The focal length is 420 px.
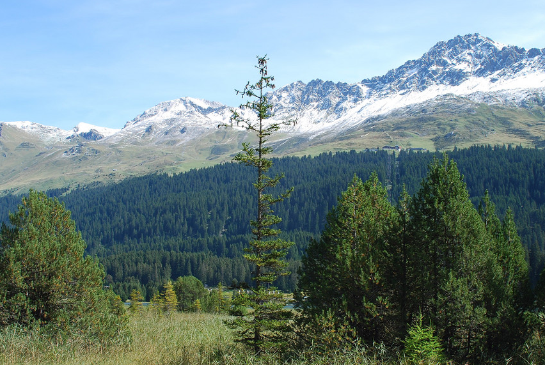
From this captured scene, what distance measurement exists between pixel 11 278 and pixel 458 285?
17047 millimetres

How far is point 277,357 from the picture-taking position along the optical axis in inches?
582

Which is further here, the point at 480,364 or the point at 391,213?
the point at 391,213

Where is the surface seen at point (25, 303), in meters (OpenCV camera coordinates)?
(-9.83, 4.84, 16.79)

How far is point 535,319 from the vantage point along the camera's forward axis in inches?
627

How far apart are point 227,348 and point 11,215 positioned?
10.9m

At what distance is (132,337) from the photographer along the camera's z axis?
1753 cm

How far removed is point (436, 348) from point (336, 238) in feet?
20.7

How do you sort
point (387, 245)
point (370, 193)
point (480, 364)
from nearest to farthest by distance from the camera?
point (480, 364) → point (387, 245) → point (370, 193)

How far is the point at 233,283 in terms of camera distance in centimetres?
1671

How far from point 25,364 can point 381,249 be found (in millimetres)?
12779

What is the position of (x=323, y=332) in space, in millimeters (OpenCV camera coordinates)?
(1889, 5544, 15408)

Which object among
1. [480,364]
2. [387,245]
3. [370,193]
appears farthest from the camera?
[370,193]

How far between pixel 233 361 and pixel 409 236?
326 inches

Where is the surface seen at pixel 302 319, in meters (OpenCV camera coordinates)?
(1.23, 5.63, 17.07)

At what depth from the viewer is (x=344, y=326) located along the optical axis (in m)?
15.6

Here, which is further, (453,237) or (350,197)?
(350,197)

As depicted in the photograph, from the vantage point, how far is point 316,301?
17491 mm

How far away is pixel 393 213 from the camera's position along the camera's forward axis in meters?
18.8

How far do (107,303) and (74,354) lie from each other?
208 inches

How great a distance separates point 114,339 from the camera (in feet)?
54.6

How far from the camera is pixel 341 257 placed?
16.8 m

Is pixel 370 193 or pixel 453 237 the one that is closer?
pixel 453 237
